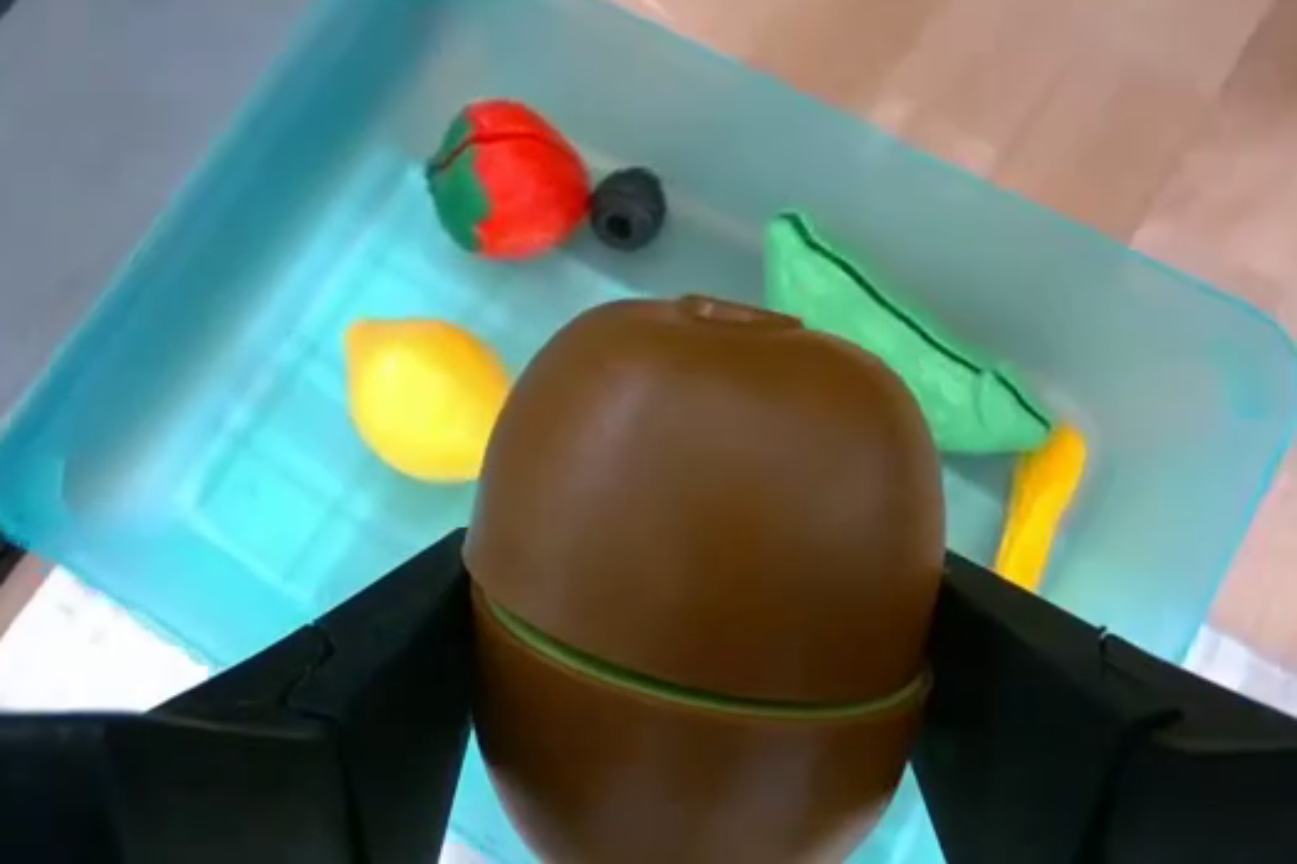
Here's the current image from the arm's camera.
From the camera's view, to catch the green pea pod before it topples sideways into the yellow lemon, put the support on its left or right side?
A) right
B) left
B)
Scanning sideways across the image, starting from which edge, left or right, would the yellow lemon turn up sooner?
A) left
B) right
A)
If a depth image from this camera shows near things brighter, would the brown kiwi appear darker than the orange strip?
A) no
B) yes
A)
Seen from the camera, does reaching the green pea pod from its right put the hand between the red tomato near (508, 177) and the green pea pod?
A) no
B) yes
A)
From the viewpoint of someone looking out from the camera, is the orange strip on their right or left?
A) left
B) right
B)
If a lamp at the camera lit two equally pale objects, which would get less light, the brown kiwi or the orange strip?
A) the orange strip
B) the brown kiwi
A)
